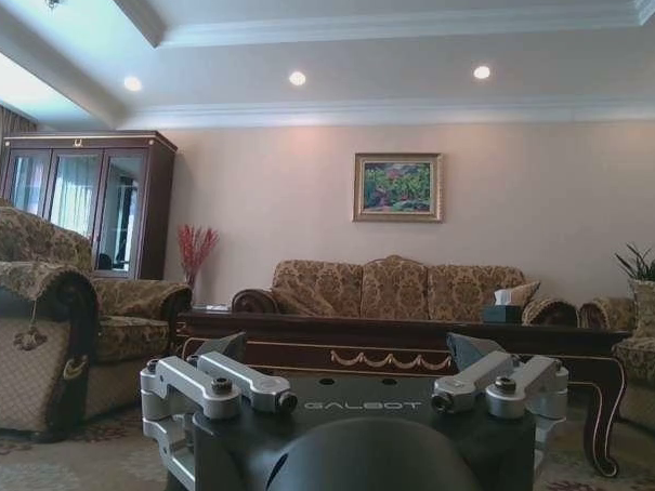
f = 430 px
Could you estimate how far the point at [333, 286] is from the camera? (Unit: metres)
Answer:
about 3.46 meters
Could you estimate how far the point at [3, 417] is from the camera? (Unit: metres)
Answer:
about 1.55 meters
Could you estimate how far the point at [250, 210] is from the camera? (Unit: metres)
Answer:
about 3.99 meters
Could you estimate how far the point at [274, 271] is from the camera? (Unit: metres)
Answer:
about 3.85 meters
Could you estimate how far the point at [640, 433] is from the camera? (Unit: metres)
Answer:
about 2.02 meters
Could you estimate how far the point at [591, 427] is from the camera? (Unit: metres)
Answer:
about 1.46 meters
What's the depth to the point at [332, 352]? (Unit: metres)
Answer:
about 1.62 meters
